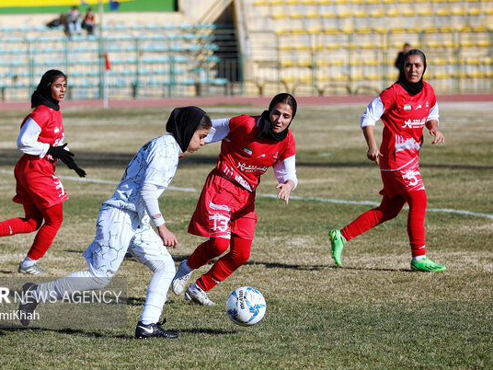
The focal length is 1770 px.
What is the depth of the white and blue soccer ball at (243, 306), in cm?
1235.2
